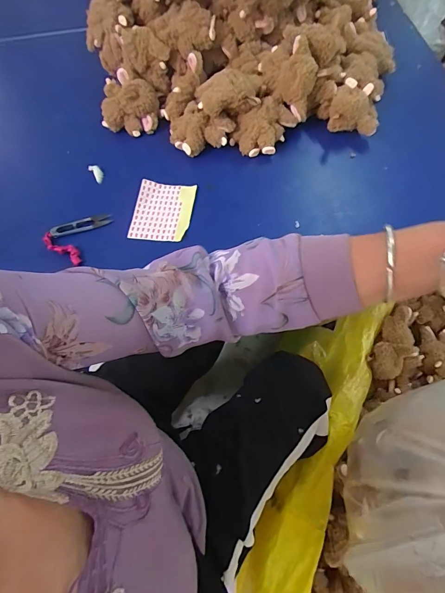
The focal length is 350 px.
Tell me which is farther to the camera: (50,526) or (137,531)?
(137,531)

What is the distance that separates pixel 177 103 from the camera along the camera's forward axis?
0.650m

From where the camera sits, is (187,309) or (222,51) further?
(222,51)

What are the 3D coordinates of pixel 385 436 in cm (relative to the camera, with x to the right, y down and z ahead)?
(20.4, 17.5, 43.2)

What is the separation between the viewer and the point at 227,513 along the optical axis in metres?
0.502

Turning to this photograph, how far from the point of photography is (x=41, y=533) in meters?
0.209

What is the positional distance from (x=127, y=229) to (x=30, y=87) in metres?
0.454

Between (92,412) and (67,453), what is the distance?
0.032 metres

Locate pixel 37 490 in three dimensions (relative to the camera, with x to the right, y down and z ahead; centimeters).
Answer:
(-11.2, 11.8, 21.0)

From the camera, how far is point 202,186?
62.1 cm

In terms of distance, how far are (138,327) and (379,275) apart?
193 mm

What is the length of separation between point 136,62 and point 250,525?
32.10 inches

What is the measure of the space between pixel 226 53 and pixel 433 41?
0.887 meters

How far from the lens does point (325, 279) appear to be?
282 mm

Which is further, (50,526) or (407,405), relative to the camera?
(407,405)

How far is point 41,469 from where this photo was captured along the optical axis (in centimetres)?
22.0

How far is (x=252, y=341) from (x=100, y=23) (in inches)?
32.16

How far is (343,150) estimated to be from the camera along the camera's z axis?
65.1 cm

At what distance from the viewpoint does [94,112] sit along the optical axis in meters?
0.689

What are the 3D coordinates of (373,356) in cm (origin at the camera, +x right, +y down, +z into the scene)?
(31.6, 12.6, 72.5)

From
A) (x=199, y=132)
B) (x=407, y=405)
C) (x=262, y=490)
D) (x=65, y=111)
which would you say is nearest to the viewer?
(x=407, y=405)

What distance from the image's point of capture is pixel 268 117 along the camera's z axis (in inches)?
24.56

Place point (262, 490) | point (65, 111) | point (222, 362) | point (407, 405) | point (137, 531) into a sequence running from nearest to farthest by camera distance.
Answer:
1. point (137, 531)
2. point (407, 405)
3. point (262, 490)
4. point (65, 111)
5. point (222, 362)
